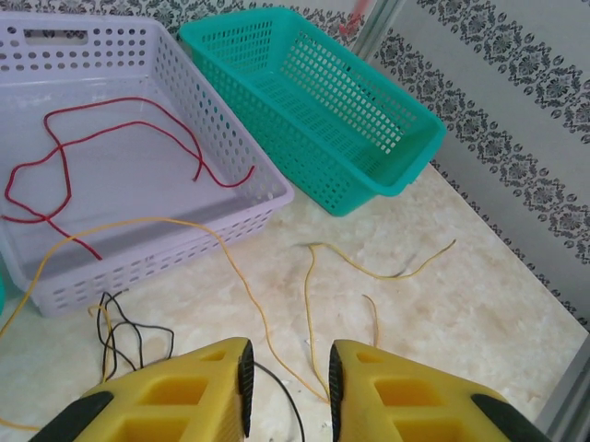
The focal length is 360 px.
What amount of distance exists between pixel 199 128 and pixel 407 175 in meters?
0.274

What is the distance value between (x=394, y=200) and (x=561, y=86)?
32.1cm

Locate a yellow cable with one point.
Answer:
(308, 305)

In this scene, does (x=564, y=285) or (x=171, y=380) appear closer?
(x=171, y=380)

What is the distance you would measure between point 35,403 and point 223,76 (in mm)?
386

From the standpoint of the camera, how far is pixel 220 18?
50.7 centimetres

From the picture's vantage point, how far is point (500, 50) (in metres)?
0.620

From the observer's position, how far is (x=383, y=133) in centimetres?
62.2

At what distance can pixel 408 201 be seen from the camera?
0.596m

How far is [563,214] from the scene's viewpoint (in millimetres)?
612

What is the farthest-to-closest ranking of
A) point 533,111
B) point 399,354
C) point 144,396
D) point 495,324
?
point 533,111, point 495,324, point 399,354, point 144,396

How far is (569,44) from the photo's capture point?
549mm

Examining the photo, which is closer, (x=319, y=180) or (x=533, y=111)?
(x=319, y=180)

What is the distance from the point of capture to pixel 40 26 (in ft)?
1.337

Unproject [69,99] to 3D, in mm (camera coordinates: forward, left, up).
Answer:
(453, 277, 157)

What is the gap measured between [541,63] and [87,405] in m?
0.743

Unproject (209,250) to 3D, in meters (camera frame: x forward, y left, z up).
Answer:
(0.389, 0.085, -0.029)

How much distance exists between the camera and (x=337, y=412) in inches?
3.55
